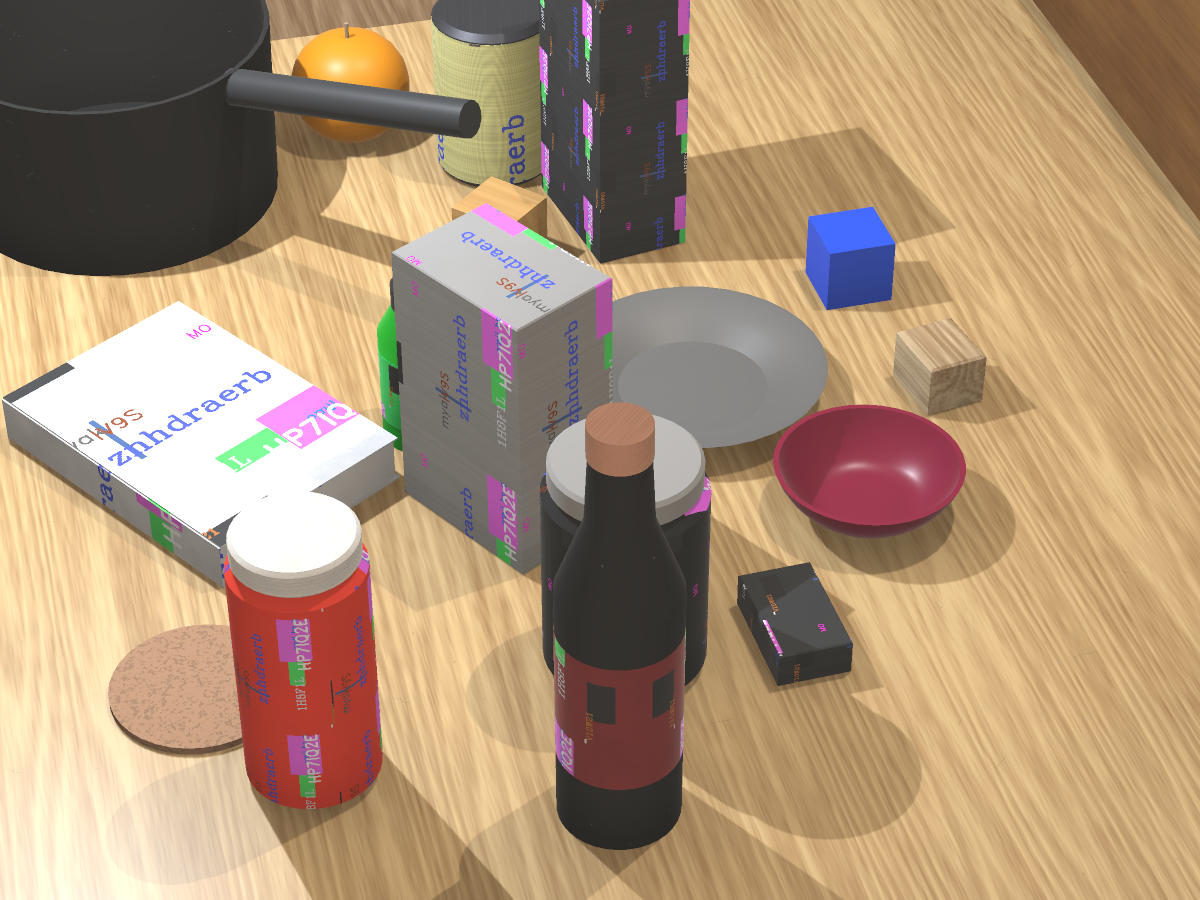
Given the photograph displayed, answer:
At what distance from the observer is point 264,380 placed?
1.581 meters

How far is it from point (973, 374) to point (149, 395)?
45.7 centimetres

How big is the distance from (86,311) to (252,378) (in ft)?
0.500

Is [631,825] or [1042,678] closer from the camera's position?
[631,825]

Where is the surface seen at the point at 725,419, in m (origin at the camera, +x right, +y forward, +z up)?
(0.070, 1.592, 0.017)

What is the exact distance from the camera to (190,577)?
58.83 inches

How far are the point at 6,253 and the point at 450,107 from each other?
31.5cm

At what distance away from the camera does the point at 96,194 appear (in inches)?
65.76

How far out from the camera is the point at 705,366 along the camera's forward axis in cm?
163.0

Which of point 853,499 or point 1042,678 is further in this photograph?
point 853,499

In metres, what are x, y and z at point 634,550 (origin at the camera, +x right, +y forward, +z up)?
(0.015, 1.244, -0.044)

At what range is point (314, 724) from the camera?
132.1 centimetres

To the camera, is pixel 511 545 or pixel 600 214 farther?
pixel 600 214

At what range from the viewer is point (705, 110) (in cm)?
185.3

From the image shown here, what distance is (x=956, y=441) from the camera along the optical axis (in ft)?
5.191

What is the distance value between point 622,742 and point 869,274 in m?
0.466

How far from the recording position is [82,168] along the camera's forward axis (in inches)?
65.28
